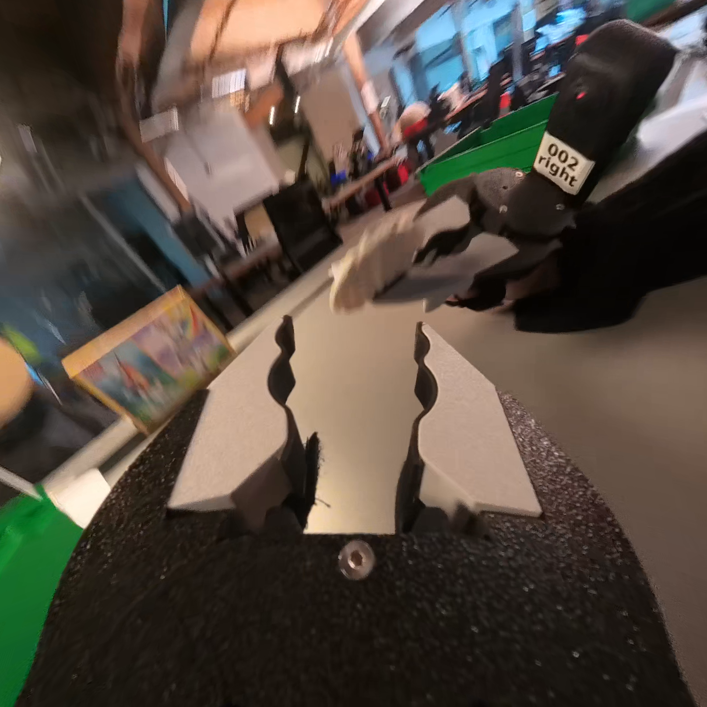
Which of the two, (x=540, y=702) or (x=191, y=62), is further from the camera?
(x=191, y=62)

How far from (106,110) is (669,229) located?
5.75 m

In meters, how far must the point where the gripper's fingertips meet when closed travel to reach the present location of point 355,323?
0.28

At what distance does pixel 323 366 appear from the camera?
1.247 feet

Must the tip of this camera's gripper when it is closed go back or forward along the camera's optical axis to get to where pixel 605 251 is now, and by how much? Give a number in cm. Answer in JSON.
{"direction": "forward", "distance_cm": 8.2}

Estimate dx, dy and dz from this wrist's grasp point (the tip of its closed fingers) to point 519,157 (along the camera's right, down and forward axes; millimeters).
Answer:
(243, -273, 283)

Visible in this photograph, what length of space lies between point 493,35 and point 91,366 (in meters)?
6.41

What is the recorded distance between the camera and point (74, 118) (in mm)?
3751

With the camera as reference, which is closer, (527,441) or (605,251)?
(527,441)

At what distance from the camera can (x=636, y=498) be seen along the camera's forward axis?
14.0cm

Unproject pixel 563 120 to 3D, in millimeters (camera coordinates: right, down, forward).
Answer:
(125, -139, 177)

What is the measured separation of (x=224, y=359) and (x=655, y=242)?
57.6 cm

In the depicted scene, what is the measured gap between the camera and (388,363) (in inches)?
12.52

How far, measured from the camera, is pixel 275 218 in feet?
6.81

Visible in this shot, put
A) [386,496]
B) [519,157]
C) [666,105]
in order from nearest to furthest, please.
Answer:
[386,496]
[519,157]
[666,105]

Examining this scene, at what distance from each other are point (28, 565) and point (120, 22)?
15.135 feet

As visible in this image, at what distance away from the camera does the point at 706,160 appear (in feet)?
0.67

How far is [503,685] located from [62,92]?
5766mm

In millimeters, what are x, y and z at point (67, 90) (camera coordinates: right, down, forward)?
(-3370, -3110, 3501)

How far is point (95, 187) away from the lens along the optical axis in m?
4.66

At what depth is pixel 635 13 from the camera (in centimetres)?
222.8

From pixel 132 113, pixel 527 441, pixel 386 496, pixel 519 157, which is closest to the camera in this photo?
pixel 527 441

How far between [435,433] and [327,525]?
167mm

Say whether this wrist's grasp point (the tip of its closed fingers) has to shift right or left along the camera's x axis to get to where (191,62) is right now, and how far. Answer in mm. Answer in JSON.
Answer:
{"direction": "left", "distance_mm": 2342}

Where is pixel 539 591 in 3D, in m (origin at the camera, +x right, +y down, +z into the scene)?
(0.029, 0.037, 0.046)

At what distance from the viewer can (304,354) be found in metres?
0.43
